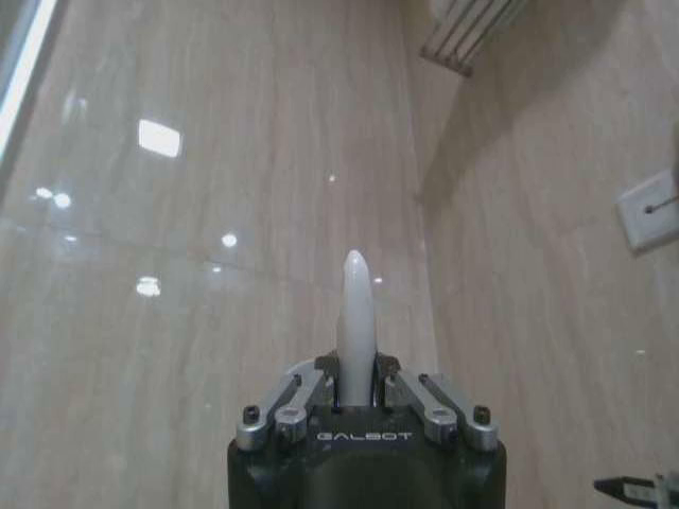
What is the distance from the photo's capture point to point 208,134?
2.567 feet

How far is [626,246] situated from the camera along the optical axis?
59.9 centimetres

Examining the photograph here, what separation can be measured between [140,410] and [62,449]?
104 millimetres

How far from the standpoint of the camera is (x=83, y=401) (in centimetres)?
53.9

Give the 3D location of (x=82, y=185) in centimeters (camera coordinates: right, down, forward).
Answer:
(-48.7, -10.9, 63.8)

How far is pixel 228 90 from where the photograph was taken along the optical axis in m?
0.84

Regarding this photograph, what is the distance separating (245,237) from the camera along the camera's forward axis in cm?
75.7

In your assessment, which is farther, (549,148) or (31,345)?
(549,148)

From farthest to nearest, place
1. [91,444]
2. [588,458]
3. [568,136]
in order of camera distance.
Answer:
[568,136], [588,458], [91,444]

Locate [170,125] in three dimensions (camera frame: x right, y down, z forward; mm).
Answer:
(-377, -224, 747)

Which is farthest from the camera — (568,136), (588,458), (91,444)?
(568,136)

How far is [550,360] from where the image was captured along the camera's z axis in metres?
0.69

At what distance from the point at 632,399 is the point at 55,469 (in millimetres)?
900

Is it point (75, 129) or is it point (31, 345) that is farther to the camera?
point (75, 129)

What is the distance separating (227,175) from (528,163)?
687mm

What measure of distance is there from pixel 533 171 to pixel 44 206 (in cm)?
97.2

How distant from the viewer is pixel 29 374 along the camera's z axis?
1.709 ft

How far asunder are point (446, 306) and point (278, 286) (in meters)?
0.46

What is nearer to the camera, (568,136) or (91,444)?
(91,444)

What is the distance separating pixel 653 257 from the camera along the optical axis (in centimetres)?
56.4

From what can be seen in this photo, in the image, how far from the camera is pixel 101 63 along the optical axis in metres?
0.70

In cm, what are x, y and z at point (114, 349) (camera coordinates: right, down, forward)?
(-38.7, 11.0, 57.9)

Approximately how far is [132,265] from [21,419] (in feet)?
0.74
